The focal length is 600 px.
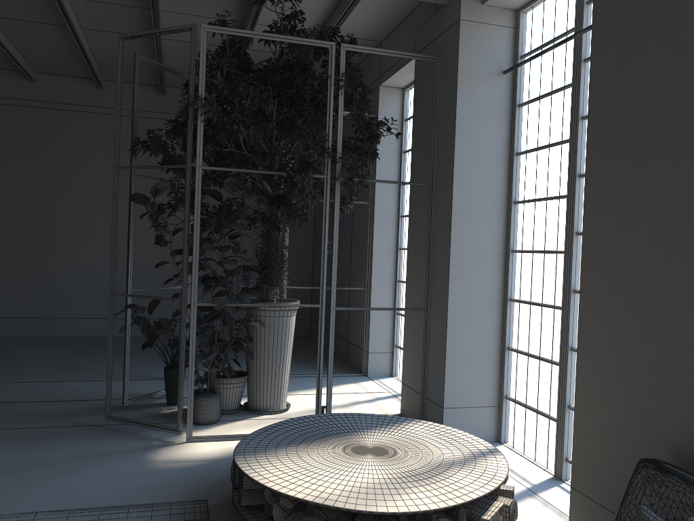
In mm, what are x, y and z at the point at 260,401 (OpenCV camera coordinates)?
(-845, 1382, 5879)

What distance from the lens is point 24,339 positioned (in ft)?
31.5

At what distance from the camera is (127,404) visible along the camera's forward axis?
5751 mm

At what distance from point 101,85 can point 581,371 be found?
9.08m

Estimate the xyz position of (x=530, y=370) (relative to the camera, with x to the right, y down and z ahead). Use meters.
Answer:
(1.49, 0.89, 4.90)

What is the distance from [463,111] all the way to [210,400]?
3379mm

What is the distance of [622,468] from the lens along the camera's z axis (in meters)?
3.08

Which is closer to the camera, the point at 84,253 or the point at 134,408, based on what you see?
the point at 134,408

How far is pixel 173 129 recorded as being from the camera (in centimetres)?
539

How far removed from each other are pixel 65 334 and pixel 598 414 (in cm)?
911

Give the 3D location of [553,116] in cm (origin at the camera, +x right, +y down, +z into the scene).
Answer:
(162, -113, 471)

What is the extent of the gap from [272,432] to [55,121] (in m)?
8.03

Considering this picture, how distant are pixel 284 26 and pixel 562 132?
2.61 m

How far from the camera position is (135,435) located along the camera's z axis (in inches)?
199

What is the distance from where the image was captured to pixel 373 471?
135 inches

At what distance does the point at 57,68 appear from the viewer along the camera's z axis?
9.55m

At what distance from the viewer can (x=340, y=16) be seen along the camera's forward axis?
6548mm

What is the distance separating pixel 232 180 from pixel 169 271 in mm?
6098

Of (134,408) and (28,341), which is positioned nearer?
(134,408)

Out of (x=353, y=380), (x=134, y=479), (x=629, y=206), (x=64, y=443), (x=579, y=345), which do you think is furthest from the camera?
(x=353, y=380)

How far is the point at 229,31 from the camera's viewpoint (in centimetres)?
494

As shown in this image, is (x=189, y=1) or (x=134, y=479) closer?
(x=134, y=479)

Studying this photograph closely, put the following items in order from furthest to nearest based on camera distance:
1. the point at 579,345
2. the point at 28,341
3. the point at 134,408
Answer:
the point at 28,341 → the point at 134,408 → the point at 579,345
